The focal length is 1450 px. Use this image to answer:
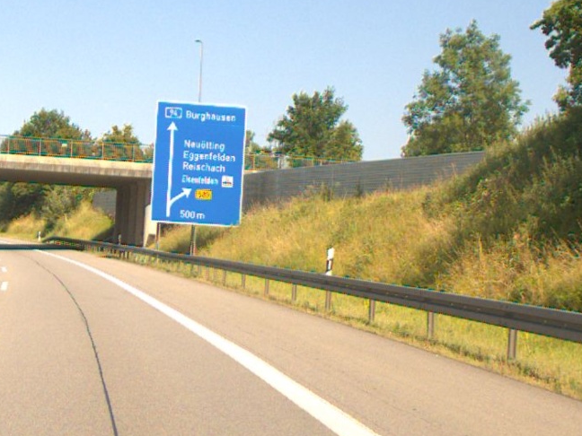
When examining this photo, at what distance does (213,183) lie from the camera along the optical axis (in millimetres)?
75973

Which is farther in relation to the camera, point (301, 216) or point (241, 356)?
point (301, 216)

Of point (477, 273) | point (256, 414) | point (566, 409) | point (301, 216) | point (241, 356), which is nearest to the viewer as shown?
point (256, 414)

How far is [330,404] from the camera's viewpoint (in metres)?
13.3

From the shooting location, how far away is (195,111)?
75.8 m

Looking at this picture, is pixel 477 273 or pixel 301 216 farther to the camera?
pixel 301 216

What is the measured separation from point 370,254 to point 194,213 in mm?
34271

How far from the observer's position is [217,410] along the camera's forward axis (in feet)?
41.4

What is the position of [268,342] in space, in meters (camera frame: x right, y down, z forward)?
(-0.34, 1.67, 20.44)

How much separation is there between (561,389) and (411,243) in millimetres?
25296

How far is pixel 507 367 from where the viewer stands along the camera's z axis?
1703cm

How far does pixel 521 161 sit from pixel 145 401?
92.9 feet

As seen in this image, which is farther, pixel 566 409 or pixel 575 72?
pixel 575 72

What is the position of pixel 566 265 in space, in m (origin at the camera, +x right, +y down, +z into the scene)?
(4.88, 0.83, 26.71)

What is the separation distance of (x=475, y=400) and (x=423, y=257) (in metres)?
24.5

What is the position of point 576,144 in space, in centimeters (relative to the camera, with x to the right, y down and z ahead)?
(706, -173, 3735)

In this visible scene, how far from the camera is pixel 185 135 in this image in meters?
75.7

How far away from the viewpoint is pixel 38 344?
64.6 ft

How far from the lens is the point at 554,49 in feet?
132

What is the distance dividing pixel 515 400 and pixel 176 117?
6272 cm

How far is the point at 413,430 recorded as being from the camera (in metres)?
11.6

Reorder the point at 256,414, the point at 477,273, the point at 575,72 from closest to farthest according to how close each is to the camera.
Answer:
1. the point at 256,414
2. the point at 477,273
3. the point at 575,72

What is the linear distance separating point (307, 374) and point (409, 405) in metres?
2.77
